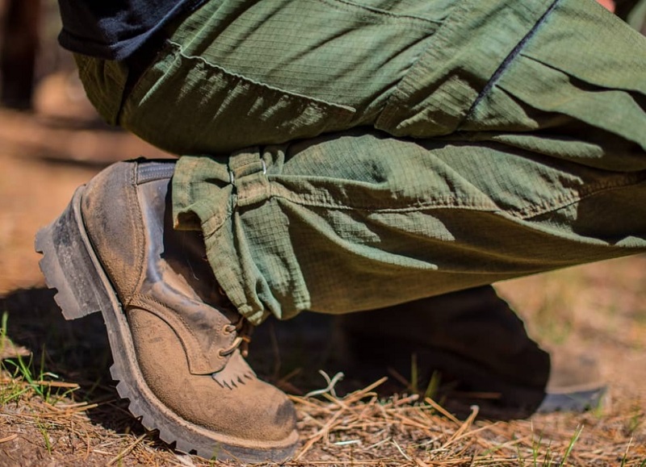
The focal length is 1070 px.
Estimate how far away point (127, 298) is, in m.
0.900
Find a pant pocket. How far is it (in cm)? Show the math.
Location: (220, 108)
Endpoints: (126, 100), (349, 121)
Size in the image = √((349 − 126)² + (121 − 100)²) = 224 px
Real size ≈ 18.7 cm
Depth = focal length × real size ÷ size in the image = 1070 × 18.7 ÷ 224 = 89.3 cm
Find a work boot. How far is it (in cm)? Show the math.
Location: (164, 318)
Endpoints: (81, 187), (253, 460)
Size in the image = √((253 − 81)² + (460 − 187)²) = 323 px
Real size ≈ 27.2 cm
Depth = focal length × real size ÷ size in the image = 1070 × 27.2 ÷ 323 = 90.1 cm
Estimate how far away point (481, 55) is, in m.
0.847
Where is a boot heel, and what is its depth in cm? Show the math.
Location: (71, 264)
Endpoints: (60, 215), (84, 315)
Size in the image = √((84 − 60)² + (315 − 215)²) = 103 px
Real size ≈ 8.8 cm
Depth = focal length × real size ÷ size in the image = 1070 × 8.8 ÷ 103 = 91.4 cm
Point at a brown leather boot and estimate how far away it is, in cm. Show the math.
Location: (472, 354)
Endpoints: (339, 318), (603, 390)
Size in the image = √((603 − 339)² + (390 − 318)²) = 274 px
Real size ≈ 28.4 cm
Depth = focal length × real size ÷ size in the image = 1070 × 28.4 ÷ 274 = 110.9 cm
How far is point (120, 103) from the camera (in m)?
0.940
